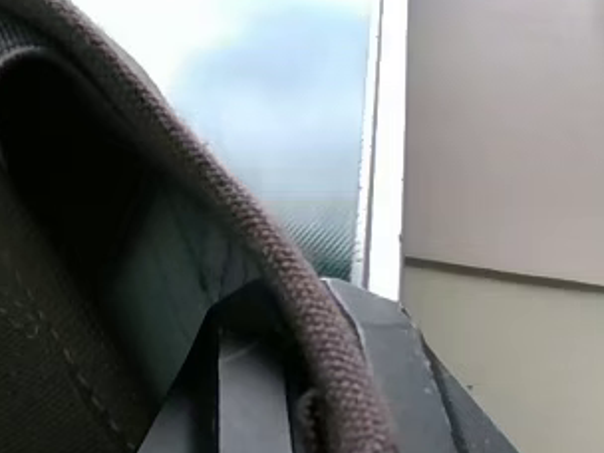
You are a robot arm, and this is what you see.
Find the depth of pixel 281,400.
6.7 cm

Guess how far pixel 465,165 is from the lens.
26.3 cm

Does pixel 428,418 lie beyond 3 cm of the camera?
yep

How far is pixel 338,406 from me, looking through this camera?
6.4 cm

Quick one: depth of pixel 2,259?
8.7 cm

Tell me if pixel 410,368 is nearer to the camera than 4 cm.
nope

